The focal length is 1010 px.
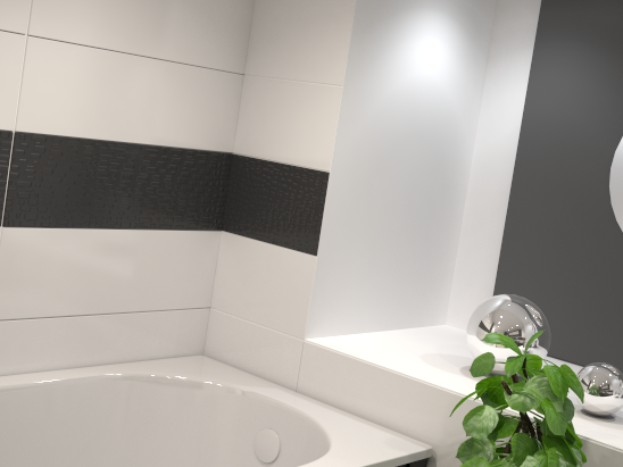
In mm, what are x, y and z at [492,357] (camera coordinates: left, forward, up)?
(-462, 2609, -315)

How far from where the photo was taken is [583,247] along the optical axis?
358 centimetres

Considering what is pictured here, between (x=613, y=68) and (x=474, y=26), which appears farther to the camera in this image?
(x=474, y=26)

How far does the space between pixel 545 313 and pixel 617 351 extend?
11.6 inches

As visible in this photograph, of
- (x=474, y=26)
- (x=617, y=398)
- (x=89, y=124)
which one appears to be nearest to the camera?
(x=617, y=398)

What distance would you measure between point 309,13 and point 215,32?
0.33 m

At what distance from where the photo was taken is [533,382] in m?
2.51

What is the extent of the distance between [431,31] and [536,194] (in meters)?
0.71

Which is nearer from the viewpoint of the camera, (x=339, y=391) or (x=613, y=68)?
(x=339, y=391)

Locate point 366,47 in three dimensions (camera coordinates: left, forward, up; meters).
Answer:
(-0.18, 3.29, 0.61)

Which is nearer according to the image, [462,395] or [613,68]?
[462,395]

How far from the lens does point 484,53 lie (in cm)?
383

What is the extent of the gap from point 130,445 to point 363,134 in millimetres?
1268

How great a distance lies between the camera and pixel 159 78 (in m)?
3.24

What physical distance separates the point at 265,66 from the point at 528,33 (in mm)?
1024

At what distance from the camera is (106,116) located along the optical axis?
10.2 ft

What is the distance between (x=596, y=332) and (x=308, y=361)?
1026mm

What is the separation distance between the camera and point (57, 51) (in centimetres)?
293

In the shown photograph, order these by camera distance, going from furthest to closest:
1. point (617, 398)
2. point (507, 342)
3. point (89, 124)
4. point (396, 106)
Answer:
1. point (396, 106)
2. point (89, 124)
3. point (617, 398)
4. point (507, 342)

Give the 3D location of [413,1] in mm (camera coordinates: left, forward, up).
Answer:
(-349, 3435, 796)

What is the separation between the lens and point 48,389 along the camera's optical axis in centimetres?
303

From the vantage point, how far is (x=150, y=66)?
10.5 feet

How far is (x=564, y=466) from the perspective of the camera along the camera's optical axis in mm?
2473
